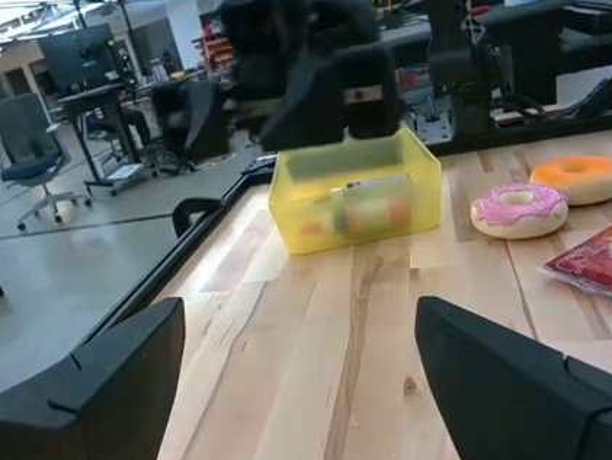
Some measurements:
Question: Order the point at (103, 90) and the point at (522, 208) by distance to the camera: which is closest? Answer in JSON.
Answer: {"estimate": "point at (522, 208)"}

Question: Order the point at (66, 134) and the point at (66, 385) by distance to the camera: which is closest? Answer in JSON.
Answer: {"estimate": "point at (66, 385)"}

Question: Order the point at (262, 437) and the point at (167, 2) by distance to the camera: which is closest? Answer in JSON.
Answer: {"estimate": "point at (262, 437)"}

Question: Please report the distance between the lens and the point at (2, 226). (Unit: centimetres) Answer in JSON.
Answer: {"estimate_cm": 443}

Question: If you measured straight from the point at (262, 437) to the point at (2, 226) with a ruler, what would you get? (Unit: centimetres) Answer in JSON.
Answer: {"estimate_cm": 512}

